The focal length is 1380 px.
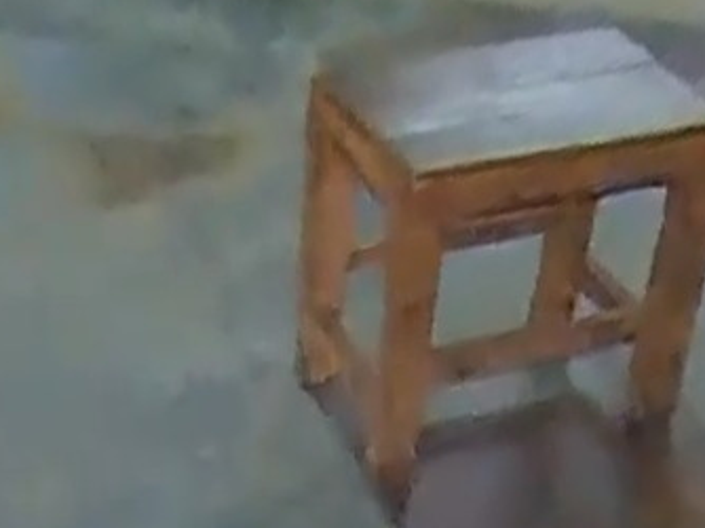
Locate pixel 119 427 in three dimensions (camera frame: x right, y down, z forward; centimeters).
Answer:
(-20.4, 14.3, 118.9)

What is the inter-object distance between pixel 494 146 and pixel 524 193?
0.038m

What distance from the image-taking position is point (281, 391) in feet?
3.991

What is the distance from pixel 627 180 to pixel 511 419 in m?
0.267

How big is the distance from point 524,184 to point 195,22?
92.6 centimetres

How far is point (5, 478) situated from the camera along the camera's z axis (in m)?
1.161

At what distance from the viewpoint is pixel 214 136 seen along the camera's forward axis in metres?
1.711

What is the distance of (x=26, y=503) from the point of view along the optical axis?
1.164 meters

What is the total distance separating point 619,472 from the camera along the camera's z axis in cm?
120.0

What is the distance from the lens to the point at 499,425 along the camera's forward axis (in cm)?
116.8

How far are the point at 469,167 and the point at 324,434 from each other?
0.942 feet

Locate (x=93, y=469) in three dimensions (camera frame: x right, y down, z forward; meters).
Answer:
(-0.226, 0.180, 1.182)

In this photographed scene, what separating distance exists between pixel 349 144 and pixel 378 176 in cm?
6.8

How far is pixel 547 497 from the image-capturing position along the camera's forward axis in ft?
3.838

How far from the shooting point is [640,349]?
3.500 ft

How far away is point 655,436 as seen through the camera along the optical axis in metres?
1.205

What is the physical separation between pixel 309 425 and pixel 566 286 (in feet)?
0.862

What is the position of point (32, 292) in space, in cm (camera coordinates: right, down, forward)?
(-34.3, 3.0, 145.7)
